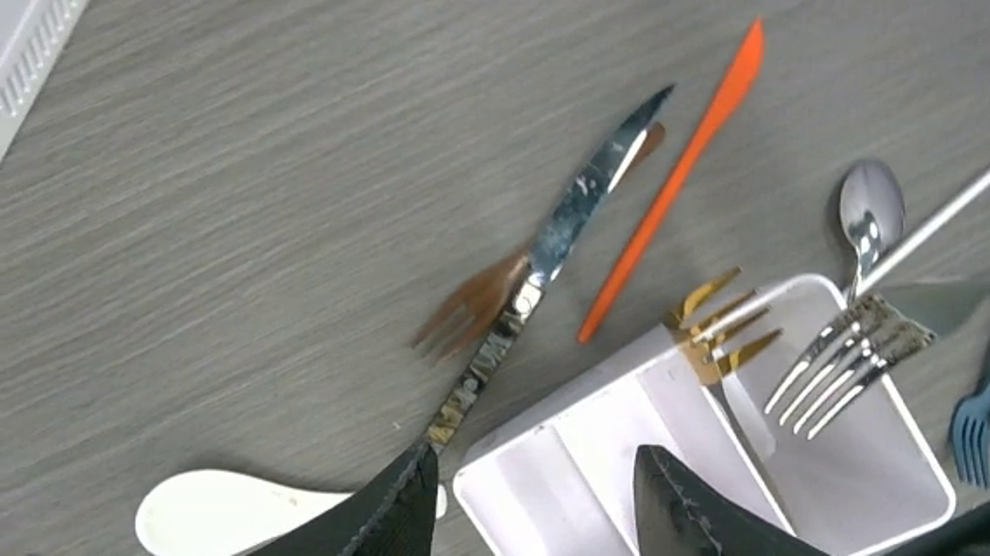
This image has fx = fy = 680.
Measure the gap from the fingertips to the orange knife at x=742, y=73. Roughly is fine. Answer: 28 cm
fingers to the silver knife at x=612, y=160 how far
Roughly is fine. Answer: 22 cm
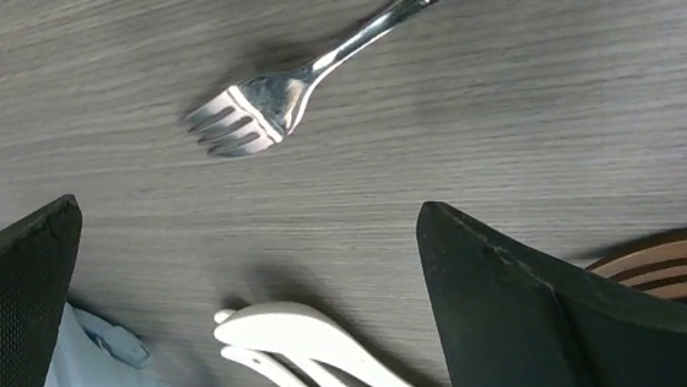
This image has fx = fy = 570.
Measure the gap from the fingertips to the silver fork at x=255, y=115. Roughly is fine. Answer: 4 cm
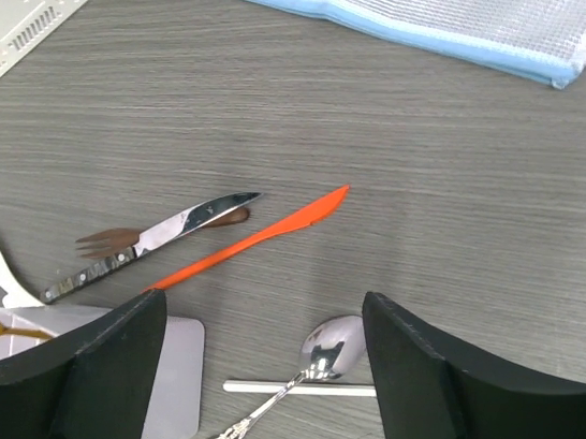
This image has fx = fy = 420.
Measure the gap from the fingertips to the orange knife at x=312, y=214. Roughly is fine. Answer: 16 cm
